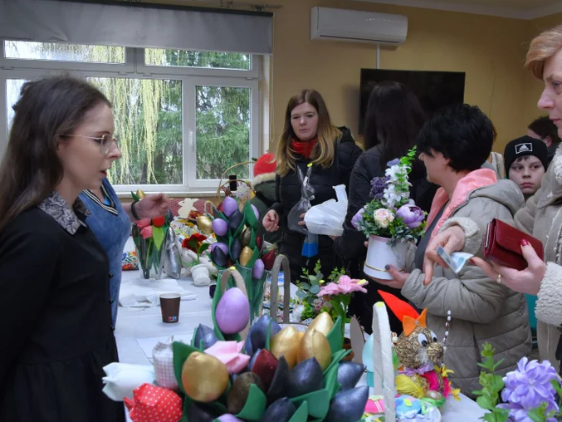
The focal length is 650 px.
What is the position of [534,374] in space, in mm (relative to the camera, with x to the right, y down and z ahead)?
(304, 196, 745)

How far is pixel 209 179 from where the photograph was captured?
6.72 metres

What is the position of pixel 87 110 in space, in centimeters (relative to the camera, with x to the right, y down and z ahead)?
(-45, -23, 156)

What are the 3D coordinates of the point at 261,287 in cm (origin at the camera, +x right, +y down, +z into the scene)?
(-6, 24, 206)

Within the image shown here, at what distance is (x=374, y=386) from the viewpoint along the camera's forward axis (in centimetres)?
129

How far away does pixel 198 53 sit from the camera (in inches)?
257

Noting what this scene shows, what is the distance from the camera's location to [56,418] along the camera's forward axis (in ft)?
4.59

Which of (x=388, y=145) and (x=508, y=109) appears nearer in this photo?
(x=388, y=145)

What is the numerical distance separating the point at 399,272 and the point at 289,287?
0.34 metres

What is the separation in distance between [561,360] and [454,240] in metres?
0.42

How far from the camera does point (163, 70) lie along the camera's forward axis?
21.1 ft

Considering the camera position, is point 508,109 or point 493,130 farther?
point 508,109

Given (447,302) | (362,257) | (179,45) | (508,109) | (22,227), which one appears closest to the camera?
(22,227)

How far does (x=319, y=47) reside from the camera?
667 cm

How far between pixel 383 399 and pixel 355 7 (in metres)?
6.19

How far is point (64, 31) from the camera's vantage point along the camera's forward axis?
595 centimetres

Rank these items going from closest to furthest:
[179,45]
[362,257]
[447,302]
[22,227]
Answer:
1. [22,227]
2. [447,302]
3. [362,257]
4. [179,45]

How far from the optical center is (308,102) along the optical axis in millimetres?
3257

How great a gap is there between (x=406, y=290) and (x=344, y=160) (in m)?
1.55

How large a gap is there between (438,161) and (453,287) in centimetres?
46

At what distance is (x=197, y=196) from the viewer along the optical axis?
6565 millimetres

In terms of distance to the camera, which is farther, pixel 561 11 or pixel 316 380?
pixel 561 11

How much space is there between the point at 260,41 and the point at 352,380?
5869 mm
